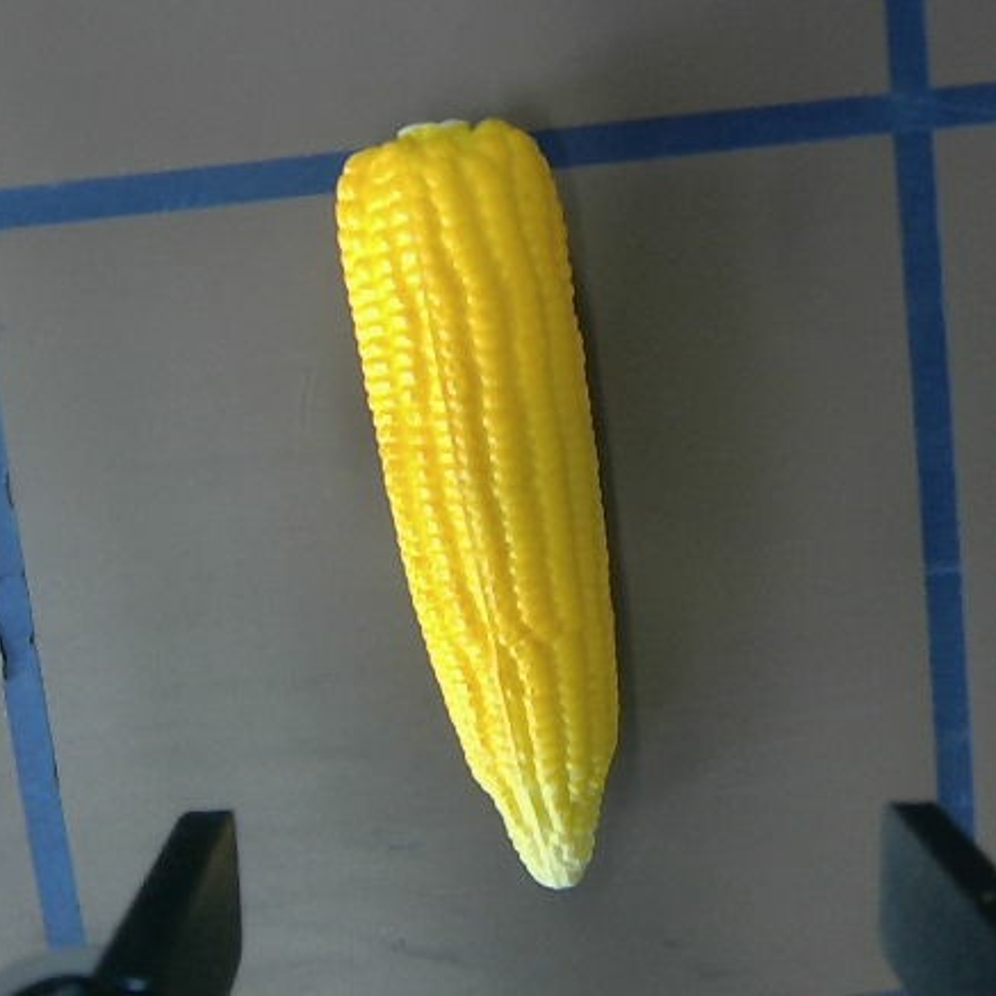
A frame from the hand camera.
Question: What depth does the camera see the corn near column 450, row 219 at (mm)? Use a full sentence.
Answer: Along the camera's viewing axis, the corn near column 450, row 219 is 218 millimeters out.

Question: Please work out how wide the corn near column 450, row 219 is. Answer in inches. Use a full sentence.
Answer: Edge to edge, the corn near column 450, row 219 spans 1.8 inches.

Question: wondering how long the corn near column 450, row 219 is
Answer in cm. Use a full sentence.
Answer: At its longest, the corn near column 450, row 219 measures roughly 18.0 centimeters.

